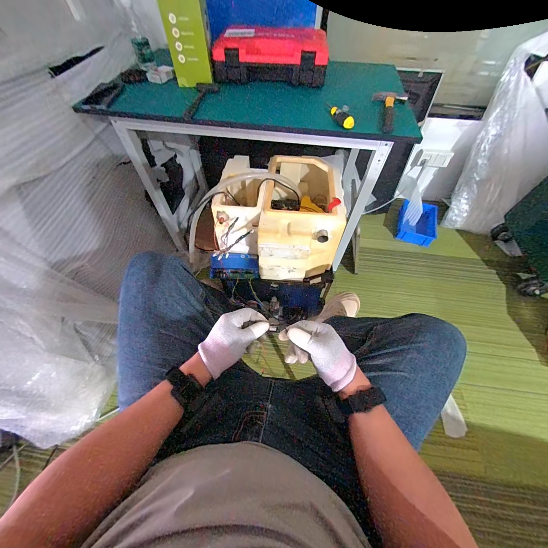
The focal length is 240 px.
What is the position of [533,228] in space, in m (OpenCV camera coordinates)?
(1.316, -0.229, 1.191)

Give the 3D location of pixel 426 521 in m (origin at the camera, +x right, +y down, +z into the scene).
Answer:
(0.166, 0.269, 0.256)

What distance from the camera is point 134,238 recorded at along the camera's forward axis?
962mm

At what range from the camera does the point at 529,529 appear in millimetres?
755

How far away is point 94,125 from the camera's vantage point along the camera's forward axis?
0.784m

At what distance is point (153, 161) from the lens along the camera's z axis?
3.580 feet

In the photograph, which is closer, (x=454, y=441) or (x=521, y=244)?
(x=454, y=441)

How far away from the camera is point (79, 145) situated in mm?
736

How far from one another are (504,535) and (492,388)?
18.20 inches

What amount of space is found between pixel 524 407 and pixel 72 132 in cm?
189.1

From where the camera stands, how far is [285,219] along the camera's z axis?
64.3cm

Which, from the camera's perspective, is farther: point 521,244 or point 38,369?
point 521,244

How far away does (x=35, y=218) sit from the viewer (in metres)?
0.623

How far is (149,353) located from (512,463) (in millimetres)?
1277

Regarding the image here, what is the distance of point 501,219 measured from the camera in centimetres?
133.6

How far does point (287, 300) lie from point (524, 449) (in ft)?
3.367

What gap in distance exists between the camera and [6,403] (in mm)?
600

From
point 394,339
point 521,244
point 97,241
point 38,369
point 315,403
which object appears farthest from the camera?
point 521,244

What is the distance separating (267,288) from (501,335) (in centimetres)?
108.0

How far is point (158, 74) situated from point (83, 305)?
837 millimetres

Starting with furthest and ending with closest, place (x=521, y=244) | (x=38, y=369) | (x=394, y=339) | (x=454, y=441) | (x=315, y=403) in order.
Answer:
(x=521, y=244)
(x=454, y=441)
(x=38, y=369)
(x=394, y=339)
(x=315, y=403)

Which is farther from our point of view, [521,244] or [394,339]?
[521,244]

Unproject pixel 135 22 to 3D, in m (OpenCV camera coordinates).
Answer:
(-0.460, -0.835, 0.782)
